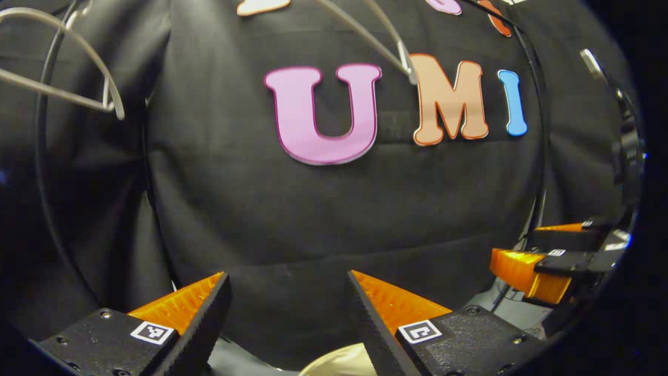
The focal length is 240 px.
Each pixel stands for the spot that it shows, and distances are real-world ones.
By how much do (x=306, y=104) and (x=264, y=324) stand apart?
2.444ft

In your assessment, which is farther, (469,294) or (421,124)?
(469,294)

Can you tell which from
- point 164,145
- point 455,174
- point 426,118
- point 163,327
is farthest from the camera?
point 455,174

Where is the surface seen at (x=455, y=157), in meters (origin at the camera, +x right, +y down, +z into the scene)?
(0.375, -0.095, 0.654)

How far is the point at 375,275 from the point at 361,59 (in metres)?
0.691

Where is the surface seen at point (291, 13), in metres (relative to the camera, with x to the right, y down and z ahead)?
(-0.094, -0.554, 0.494)

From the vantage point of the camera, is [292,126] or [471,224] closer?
[292,126]

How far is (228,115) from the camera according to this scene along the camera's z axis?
516 millimetres

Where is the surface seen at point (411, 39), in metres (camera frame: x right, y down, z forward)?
(0.257, -0.478, 0.551)

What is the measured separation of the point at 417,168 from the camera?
0.634 metres

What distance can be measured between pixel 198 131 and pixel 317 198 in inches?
13.77

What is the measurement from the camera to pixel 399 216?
65.0cm

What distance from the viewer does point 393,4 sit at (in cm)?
53.1

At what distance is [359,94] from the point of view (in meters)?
0.571

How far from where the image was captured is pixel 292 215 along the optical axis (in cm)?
57.9

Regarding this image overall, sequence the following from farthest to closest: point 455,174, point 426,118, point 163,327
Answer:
point 455,174
point 426,118
point 163,327

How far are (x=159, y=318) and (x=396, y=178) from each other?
24.31 inches

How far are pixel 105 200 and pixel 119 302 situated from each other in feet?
0.903

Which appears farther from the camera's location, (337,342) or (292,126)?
(337,342)

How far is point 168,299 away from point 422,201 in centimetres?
66.0

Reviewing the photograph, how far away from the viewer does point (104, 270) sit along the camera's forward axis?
0.292 meters

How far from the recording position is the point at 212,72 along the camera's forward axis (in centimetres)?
48.8

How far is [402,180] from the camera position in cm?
63.4
